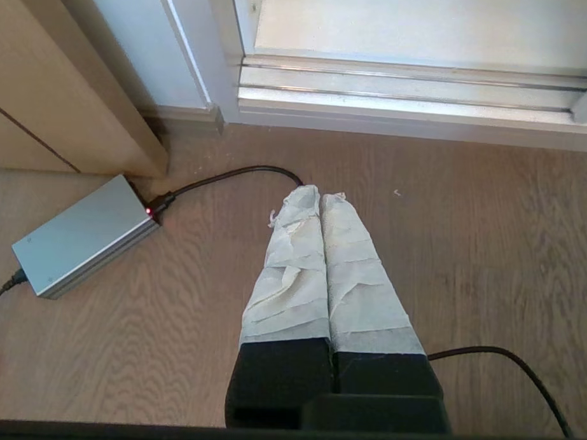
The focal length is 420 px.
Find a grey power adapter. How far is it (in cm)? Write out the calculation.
Pixel: (107, 222)
Endpoints: (27, 276), (141, 200)
Span in pixels = sqrt((141 - 27)^2 + (276 - 200)^2) = 137 px
True span: about 21.2 cm
Distance from the camera = focal length * true span / span in pixels = 420 * 21.2 / 137 = 65.0 cm
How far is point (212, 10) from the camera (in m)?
0.516
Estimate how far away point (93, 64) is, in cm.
45.9
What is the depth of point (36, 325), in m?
0.680
